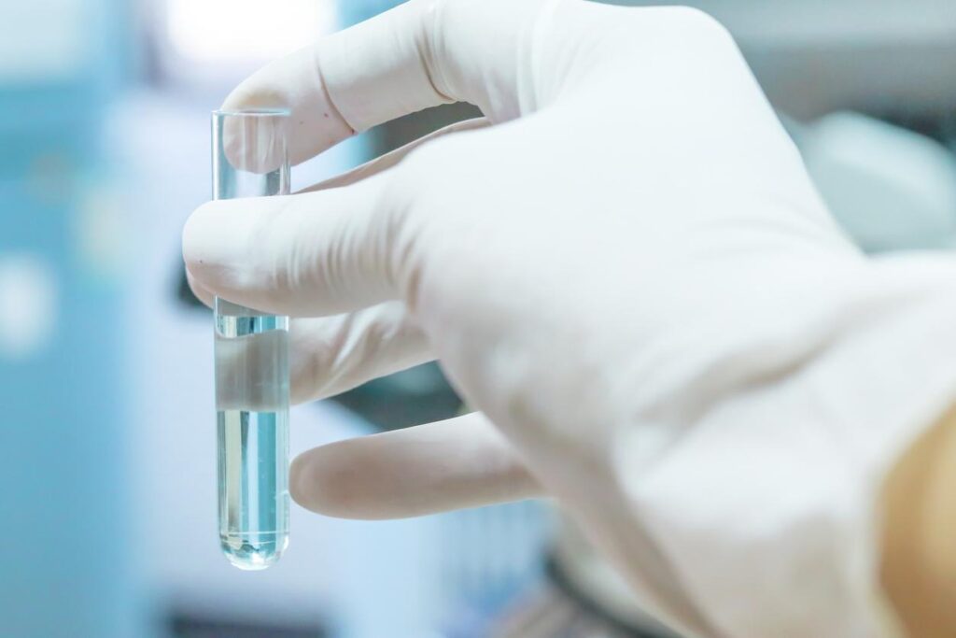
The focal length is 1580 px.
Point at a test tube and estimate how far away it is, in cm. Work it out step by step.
Location: (250, 358)
Edges: (246, 113), (254, 568)
Apparent size = √((254 - 246)² + (568 - 113)²) = 455 px
Actual size ≈ 7.5 cm
Distance from the camera = focal length × actual size / apparent size = 1580 × 7.5 / 455 = 26.0 cm
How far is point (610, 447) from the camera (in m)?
0.21
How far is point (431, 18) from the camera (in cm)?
27.2
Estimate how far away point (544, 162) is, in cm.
22.5
